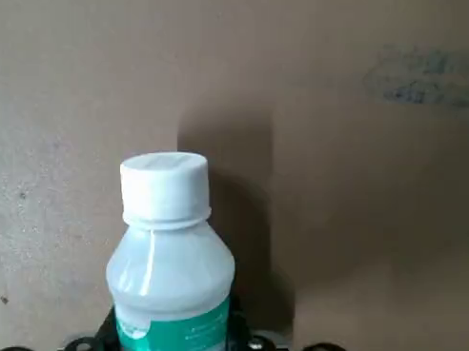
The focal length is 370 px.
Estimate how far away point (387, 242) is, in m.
0.14
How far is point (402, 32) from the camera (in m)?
0.12
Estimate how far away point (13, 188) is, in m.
0.16
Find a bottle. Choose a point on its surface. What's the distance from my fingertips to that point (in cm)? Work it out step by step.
Where the fingertips would meet: pixel (181, 310), depth ~ 15.6 cm
Bottle: pixel (172, 265), depth ~ 11.3 cm
Forward = object depth - fingertip depth = 11.3 - 15.6 = -4.3 cm
Right of the fingertips ~ 0.0 cm
Down from the fingertips ~ -2.9 cm
Total distance = sqrt(forward**2 + right**2 + down**2) = sqrt((-4.3)**2 + 0.0**2 + (-2.9)**2) = 5.2 cm
